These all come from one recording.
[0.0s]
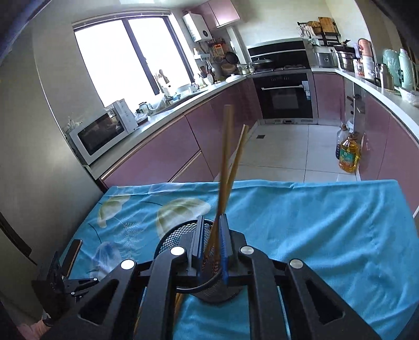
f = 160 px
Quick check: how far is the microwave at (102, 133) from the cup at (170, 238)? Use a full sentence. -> Taking depth into account, the microwave at (102, 133) and the cup at (170, 238) are 94.5 cm apart.
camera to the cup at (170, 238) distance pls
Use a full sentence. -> The distance between the lens and the cup at (170, 238) is 18.4 cm.
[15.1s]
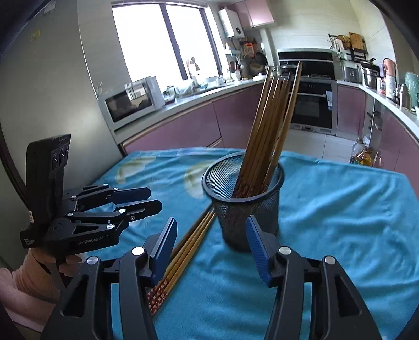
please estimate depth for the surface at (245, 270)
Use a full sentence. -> The depth of the surface at (245, 270) is 17.3 cm.
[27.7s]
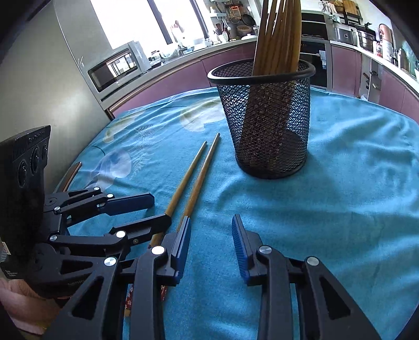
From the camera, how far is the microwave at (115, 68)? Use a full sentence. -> In this image, the depth of the microwave at (115, 68) is roughly 64.5 cm.
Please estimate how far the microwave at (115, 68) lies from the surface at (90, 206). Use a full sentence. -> The 3D distance between the microwave at (115, 68) and the surface at (90, 206) comes to 96.5 cm.
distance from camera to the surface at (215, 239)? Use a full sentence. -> Seen from the camera, the surface at (215, 239) lies at a depth of 12.8 cm.
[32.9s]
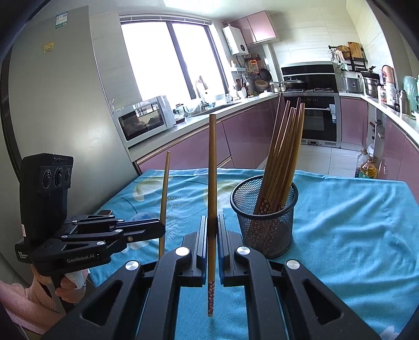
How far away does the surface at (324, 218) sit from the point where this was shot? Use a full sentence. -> The picture puts the surface at (324, 218) at a depth of 22.9 cm.
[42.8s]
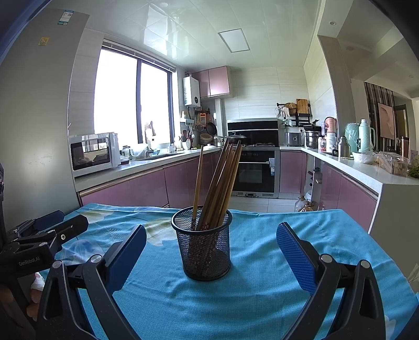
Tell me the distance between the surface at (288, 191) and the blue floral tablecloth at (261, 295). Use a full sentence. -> In the real scene, the surface at (288, 191) and the blue floral tablecloth at (261, 295) are separated by 236.6 cm, point to point.
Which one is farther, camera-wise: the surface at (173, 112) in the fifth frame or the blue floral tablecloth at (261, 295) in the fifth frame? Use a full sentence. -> Between the surface at (173, 112) in the fifth frame and the blue floral tablecloth at (261, 295) in the fifth frame, the object deeper in the scene is the surface at (173, 112) in the fifth frame.
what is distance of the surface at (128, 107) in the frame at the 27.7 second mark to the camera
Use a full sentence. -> The distance from the camera to the surface at (128, 107) in the frame at the 27.7 second mark comes out to 66.1 cm.
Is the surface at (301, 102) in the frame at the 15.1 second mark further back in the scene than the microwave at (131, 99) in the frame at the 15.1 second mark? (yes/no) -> yes
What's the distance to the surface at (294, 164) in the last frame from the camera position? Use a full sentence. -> The distance from the camera to the surface at (294, 164) in the last frame is 211.1 cm.
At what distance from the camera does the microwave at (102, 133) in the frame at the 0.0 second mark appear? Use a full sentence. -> The microwave at (102, 133) in the frame at the 0.0 second mark sits 80.1 cm from the camera.
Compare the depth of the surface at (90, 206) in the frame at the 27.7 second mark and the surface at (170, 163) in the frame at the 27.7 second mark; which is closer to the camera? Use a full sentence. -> Comparing the surface at (90, 206) in the frame at the 27.7 second mark with the surface at (170, 163) in the frame at the 27.7 second mark, the nearer to the camera is the surface at (90, 206) in the frame at the 27.7 second mark.
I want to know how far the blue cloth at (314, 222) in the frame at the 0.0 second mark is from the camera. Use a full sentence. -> The camera depth at the blue cloth at (314, 222) in the frame at the 0.0 second mark is 21.6 cm.
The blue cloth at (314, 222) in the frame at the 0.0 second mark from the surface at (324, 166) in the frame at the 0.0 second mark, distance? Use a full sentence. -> distance from the blue cloth at (314, 222) in the frame at the 0.0 second mark to the surface at (324, 166) in the frame at the 0.0 second mark is roughly 136.9 cm
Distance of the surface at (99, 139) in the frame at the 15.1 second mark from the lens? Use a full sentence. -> The surface at (99, 139) in the frame at the 15.1 second mark sits 53.8 cm from the camera.
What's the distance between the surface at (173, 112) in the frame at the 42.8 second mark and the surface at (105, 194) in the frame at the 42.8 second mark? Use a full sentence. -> The vector from the surface at (173, 112) in the frame at the 42.8 second mark to the surface at (105, 194) in the frame at the 42.8 second mark has a length of 204.8 cm.
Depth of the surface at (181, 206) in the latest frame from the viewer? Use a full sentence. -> The depth of the surface at (181, 206) in the latest frame is 155.7 cm.
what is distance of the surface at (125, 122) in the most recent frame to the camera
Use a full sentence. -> The estimated depth of the surface at (125, 122) in the most recent frame from the camera is 160.9 cm.
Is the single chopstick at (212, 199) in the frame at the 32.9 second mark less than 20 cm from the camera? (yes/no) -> yes
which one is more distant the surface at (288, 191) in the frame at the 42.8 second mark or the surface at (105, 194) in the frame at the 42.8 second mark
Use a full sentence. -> Comparing how far the surface at (288, 191) in the frame at the 42.8 second mark and the surface at (105, 194) in the frame at the 42.8 second mark are from the camera, the farther is the surface at (288, 191) in the frame at the 42.8 second mark.
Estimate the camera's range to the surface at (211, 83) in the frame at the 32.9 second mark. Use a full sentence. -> The camera sees the surface at (211, 83) in the frame at the 32.9 second mark at a depth of 200.8 cm.
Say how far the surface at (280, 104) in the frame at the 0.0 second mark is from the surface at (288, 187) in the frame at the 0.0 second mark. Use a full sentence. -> As the crow flies, the surface at (280, 104) in the frame at the 0.0 second mark to the surface at (288, 187) in the frame at the 0.0 second mark is 211.0 cm.
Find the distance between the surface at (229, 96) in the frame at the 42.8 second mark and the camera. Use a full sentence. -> The surface at (229, 96) in the frame at the 42.8 second mark appears at a camera distance of 264.6 cm.
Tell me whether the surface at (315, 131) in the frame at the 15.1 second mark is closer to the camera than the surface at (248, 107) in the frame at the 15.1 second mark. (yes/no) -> no
